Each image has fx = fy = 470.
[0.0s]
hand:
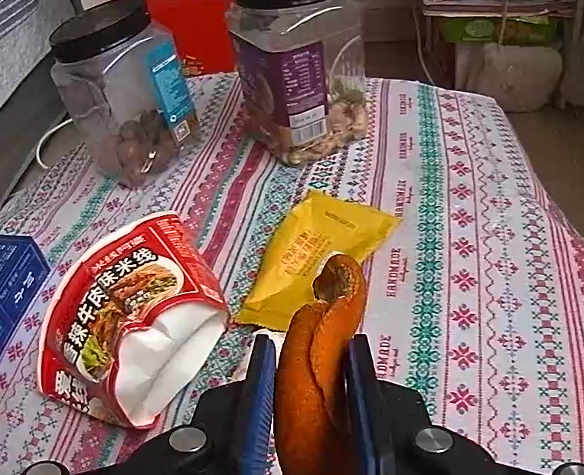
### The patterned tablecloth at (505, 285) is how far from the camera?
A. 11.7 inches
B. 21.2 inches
A

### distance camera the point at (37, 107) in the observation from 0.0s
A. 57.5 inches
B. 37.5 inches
B

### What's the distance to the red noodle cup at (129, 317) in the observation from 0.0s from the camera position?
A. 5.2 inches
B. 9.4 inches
B

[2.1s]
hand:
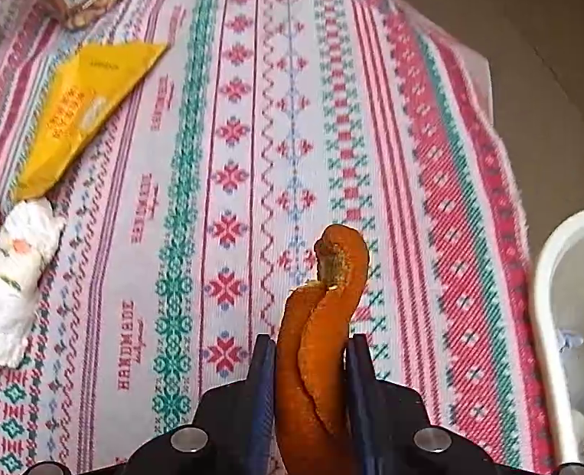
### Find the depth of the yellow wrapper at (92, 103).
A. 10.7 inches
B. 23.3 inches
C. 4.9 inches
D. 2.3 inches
A

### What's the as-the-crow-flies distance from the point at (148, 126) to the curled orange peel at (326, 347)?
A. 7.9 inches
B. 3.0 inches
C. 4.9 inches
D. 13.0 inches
A

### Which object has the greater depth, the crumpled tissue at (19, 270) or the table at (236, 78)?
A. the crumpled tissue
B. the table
B

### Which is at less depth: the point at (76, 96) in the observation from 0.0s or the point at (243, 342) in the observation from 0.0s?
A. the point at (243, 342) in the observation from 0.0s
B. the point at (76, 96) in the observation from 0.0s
A

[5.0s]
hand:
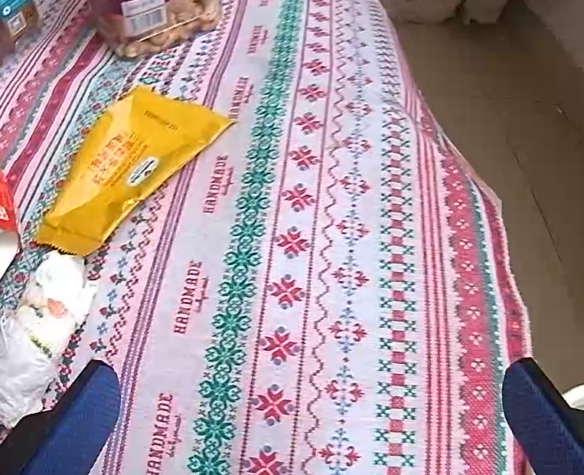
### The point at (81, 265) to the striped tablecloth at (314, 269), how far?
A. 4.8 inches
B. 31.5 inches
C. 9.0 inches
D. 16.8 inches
A

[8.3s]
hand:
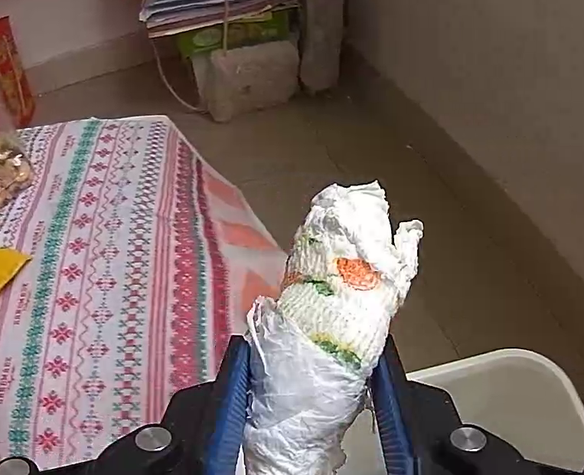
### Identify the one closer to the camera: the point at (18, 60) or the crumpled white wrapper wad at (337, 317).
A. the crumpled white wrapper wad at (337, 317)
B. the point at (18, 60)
A

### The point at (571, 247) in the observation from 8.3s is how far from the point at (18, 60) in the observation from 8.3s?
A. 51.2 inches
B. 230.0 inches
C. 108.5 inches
A

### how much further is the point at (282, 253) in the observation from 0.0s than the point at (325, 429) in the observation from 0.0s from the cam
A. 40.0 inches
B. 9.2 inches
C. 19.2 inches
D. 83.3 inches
B

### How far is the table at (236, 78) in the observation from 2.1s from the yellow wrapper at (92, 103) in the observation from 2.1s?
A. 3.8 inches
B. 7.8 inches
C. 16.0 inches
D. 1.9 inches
A

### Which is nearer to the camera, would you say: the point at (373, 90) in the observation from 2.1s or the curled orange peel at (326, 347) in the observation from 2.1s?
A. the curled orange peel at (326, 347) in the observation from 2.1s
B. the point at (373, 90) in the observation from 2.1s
A

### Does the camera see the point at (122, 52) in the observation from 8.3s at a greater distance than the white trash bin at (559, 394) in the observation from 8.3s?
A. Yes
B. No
A

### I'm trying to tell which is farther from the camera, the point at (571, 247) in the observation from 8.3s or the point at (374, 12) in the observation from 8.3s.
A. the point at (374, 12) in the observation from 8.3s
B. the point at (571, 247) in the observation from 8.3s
A

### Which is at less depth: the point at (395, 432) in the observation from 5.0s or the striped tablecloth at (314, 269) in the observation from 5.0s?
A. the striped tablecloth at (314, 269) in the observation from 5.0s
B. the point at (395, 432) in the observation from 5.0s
B

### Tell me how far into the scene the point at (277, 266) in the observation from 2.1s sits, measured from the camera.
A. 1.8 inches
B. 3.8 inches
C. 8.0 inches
C

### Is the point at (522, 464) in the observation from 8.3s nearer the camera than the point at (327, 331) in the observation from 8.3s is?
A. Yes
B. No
A

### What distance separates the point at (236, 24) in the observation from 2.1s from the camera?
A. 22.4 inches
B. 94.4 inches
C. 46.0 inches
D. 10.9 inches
D

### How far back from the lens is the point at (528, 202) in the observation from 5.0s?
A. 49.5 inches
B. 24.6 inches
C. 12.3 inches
B

